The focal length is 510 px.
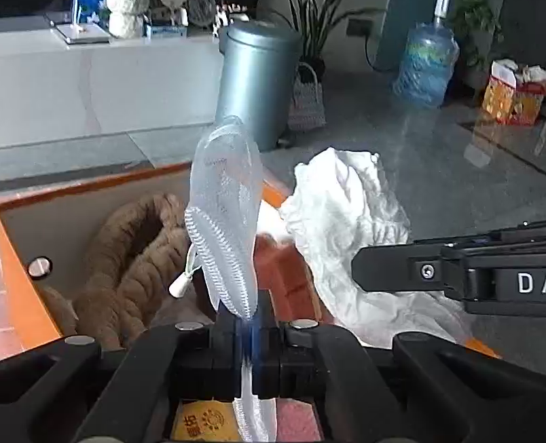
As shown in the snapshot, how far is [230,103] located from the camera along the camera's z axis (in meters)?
1.610

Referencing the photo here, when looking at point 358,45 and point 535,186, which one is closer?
point 535,186

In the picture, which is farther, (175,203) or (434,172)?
(434,172)

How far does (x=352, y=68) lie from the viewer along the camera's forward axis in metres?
2.391

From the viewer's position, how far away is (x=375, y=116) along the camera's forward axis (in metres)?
2.156

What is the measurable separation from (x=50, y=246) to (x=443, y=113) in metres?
2.334

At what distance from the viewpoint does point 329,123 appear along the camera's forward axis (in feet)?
6.466

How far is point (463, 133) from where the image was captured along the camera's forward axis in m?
2.217

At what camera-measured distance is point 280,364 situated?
102mm

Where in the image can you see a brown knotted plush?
(134, 259)

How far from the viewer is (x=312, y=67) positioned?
1.908m

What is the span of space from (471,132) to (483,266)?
2316 millimetres

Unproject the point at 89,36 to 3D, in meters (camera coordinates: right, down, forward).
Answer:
(-0.578, -0.576, 1.447)

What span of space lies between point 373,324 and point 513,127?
268.5 cm

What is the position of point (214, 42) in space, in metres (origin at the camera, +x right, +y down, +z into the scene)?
(-0.194, -0.597, 1.614)

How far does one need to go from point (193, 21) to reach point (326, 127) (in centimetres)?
64.6

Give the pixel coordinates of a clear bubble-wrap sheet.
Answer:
[225,218]

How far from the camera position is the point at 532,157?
213.2 cm

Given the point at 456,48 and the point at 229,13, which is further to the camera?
the point at 456,48
